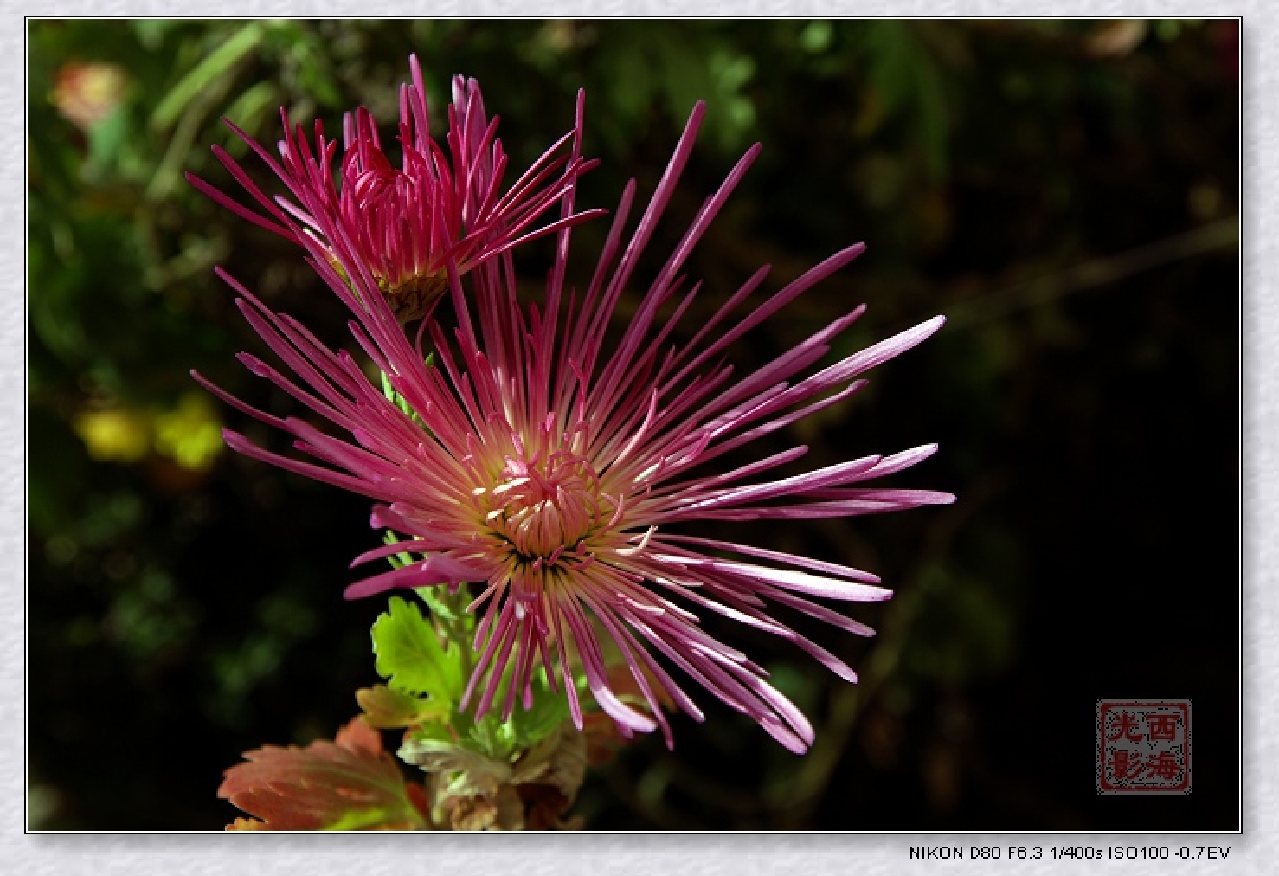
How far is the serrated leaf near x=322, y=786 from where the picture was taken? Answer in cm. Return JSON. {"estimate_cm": 33.4}
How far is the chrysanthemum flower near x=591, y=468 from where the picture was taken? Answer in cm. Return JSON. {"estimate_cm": 31.6}
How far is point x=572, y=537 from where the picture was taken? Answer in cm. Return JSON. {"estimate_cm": 31.2}
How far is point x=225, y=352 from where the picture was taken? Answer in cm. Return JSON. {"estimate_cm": 49.5}
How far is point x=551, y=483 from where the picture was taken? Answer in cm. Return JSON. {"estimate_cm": 30.9}
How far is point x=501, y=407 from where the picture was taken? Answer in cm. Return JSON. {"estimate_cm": 31.6}
